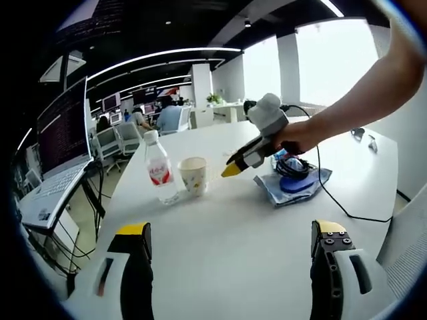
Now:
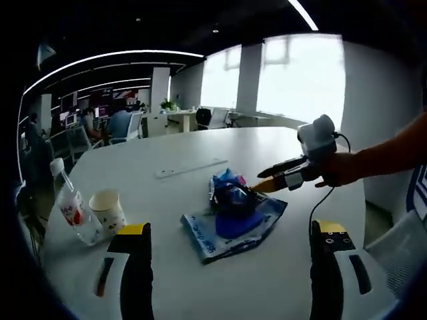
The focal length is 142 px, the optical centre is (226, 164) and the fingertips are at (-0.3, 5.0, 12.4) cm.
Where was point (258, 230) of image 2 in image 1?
[311, 188]
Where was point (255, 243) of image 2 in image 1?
[309, 196]
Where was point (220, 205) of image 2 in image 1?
[283, 171]
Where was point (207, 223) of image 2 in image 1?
[274, 182]
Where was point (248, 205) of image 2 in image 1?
[303, 171]
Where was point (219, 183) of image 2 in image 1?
[279, 156]
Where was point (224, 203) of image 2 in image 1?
[285, 169]
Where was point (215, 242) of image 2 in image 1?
[281, 194]
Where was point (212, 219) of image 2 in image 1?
[277, 180]
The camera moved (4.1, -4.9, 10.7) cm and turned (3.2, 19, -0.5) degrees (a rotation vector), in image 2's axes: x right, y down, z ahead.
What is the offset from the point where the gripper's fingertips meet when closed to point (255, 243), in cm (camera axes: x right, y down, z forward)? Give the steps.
Same point in image 1: (309, 196)
Lens distortion: too large to triangulate
Depth ~ 23.0 cm
Right of the camera ~ 5.2 cm
Down from the camera ~ 14.6 cm
Offset = (right, down, depth) - fingertips = (5.2, 14.6, 23.0) - (-0.3, 5.0, 12.4) = (5.5, 9.6, 10.6) cm
Between the fingers? no
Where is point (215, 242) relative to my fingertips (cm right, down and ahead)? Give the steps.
Same point in image 1: (281, 194)
Lens distortion: too large to triangulate
Depth ~ 22.6 cm
Right of the camera ~ -2.1 cm
Down from the camera ~ 14.0 cm
Offset = (right, down, depth) - fingertips = (-2.1, 14.0, 22.6) - (-0.3, 5.0, 12.4) = (-1.8, 9.0, 10.2) cm
Between the fingers? no
